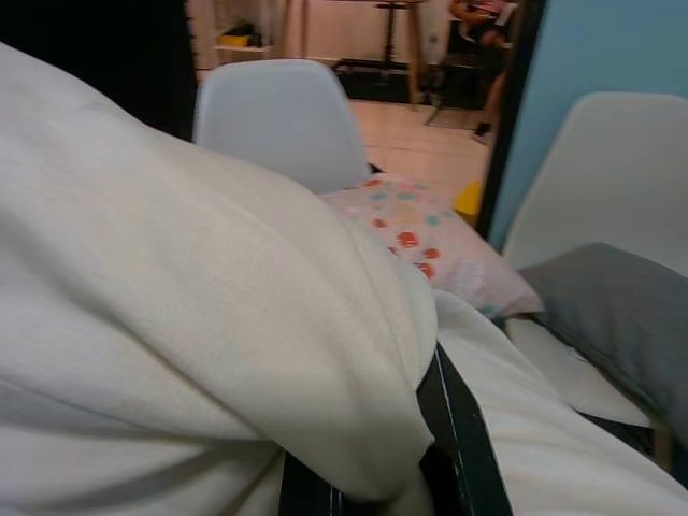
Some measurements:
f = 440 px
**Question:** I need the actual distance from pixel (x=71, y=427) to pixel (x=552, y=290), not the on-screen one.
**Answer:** Roughly 873 millimetres in a straight line.

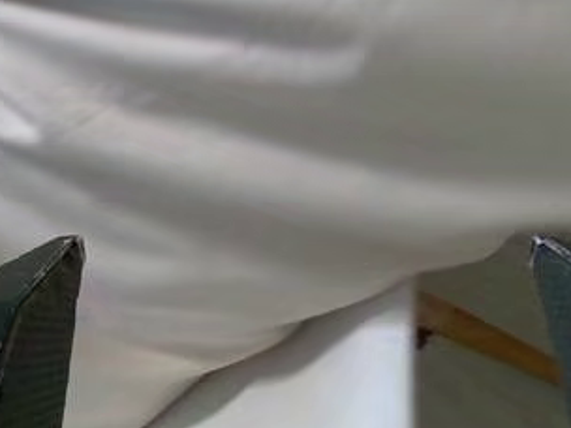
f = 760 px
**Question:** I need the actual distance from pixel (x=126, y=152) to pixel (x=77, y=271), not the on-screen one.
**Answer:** Roughly 107 millimetres in a straight line.

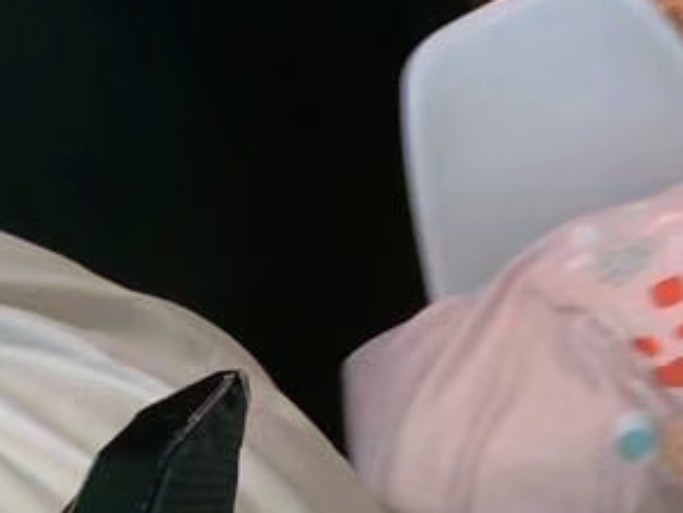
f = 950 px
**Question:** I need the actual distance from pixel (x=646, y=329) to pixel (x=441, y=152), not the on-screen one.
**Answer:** Roughly 358 millimetres in a straight line.

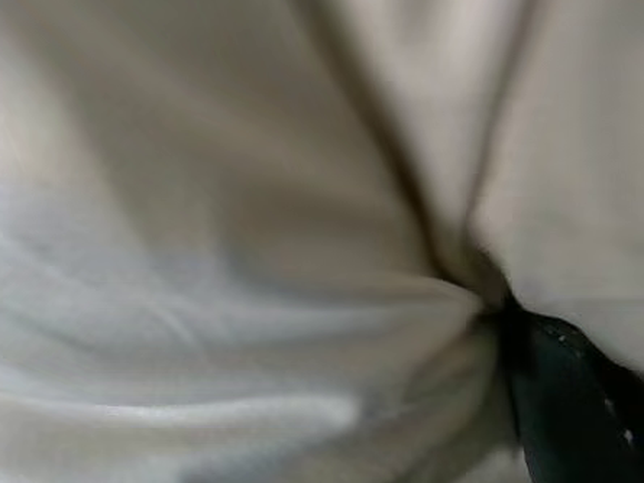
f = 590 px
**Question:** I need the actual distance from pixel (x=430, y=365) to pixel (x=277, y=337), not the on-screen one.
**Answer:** Roughly 22 millimetres in a straight line.

